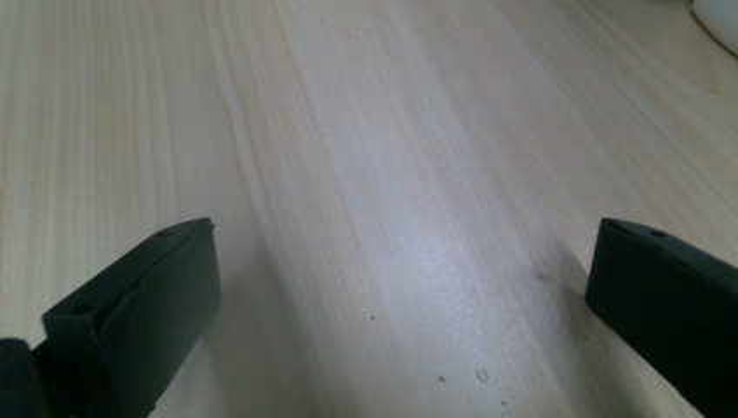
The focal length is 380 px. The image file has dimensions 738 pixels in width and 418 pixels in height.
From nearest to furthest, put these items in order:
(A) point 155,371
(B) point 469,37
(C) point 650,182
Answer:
(A) point 155,371, (C) point 650,182, (B) point 469,37

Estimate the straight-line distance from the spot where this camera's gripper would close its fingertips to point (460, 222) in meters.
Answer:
0.018

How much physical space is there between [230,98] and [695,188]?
145 millimetres

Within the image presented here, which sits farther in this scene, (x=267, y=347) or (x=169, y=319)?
(x=267, y=347)

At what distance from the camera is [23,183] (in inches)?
4.36

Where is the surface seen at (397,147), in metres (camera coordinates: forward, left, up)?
(0.116, -0.009, 0.019)

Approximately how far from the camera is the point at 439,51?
5.32 inches

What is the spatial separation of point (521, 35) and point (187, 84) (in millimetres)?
121

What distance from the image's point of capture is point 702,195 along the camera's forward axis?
0.108m

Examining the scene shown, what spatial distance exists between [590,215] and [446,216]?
0.133 ft

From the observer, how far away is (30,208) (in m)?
0.107

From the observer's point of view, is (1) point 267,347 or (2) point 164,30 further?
(2) point 164,30

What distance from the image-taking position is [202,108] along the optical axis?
0.405 feet

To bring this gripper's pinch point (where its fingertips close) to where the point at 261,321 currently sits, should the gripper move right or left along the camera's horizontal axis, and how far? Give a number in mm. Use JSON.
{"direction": "left", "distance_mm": 35}

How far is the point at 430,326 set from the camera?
0.302 feet

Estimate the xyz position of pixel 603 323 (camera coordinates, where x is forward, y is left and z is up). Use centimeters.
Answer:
(9.2, -5.8, -2.8)

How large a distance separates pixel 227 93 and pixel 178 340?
0.088 meters

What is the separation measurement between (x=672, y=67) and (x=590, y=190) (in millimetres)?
65

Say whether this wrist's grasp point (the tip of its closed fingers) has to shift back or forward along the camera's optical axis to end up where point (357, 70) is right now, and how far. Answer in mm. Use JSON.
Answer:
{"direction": "forward", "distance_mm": 19}

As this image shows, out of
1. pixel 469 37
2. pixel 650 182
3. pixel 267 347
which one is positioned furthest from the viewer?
pixel 469 37

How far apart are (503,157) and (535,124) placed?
0.018 m

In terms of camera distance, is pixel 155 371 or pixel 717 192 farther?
pixel 717 192

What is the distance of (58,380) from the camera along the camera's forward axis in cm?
4.7

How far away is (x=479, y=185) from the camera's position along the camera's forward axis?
11.0cm

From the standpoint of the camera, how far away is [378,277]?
0.321ft

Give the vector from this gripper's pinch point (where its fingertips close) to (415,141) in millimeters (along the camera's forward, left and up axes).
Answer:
(5, -6, 27)

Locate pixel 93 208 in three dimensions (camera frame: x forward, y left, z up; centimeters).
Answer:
(10.7, 7.9, 0.0)
